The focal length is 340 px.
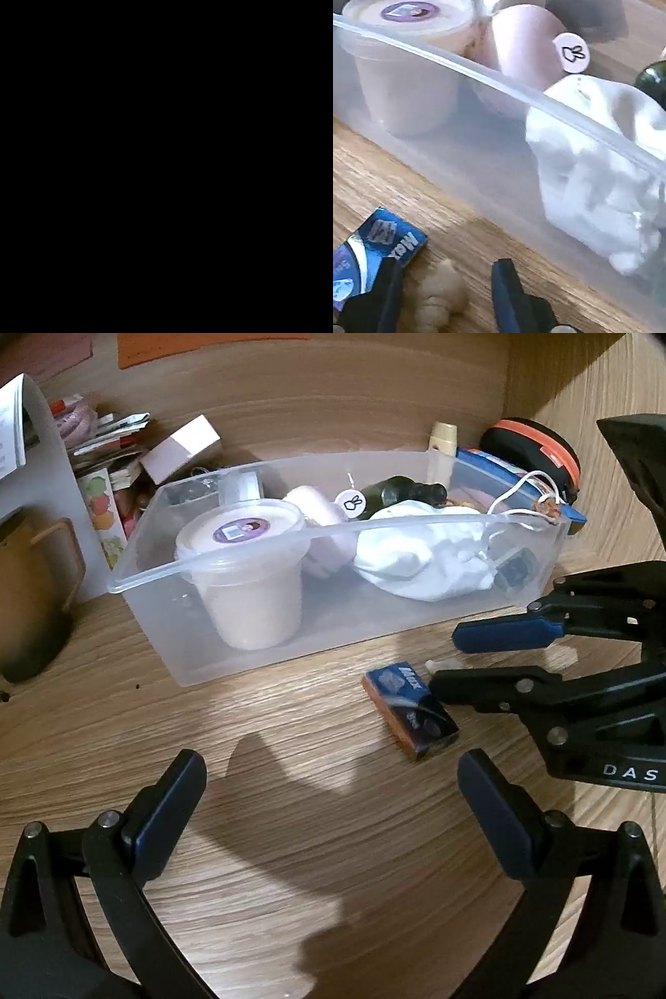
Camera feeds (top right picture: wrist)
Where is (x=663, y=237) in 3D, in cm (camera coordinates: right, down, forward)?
(5.2, 2.1, 9.7)

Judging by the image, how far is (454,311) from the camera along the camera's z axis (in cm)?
12.4

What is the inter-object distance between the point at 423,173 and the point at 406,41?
0.072 metres

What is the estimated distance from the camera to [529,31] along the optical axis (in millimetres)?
159

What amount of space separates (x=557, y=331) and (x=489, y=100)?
69 mm

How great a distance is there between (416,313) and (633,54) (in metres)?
0.209

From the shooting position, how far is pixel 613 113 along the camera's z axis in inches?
4.67

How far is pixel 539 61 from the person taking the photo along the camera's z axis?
0.159 m

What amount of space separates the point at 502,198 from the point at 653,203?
6.4 cm

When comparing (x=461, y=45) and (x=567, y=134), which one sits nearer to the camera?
(x=567, y=134)

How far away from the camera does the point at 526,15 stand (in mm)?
162

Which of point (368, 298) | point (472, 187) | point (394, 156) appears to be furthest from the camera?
point (394, 156)

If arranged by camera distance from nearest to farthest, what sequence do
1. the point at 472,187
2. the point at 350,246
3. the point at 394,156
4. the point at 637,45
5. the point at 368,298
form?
the point at 368,298 < the point at 350,246 < the point at 472,187 < the point at 394,156 < the point at 637,45

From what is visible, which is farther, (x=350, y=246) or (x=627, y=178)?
(x=350, y=246)

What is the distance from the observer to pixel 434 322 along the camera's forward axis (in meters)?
0.119

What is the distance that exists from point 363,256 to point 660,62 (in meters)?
0.171

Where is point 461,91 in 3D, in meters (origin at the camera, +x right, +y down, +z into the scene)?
(-0.012, -0.025, 0.110)

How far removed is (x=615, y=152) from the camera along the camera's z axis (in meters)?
0.088

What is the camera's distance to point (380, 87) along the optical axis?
0.138 meters

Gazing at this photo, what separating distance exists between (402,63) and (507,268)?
82 millimetres

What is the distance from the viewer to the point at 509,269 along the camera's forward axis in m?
0.108

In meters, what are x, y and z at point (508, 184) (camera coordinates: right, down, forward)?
(0.003, 0.007, 0.129)
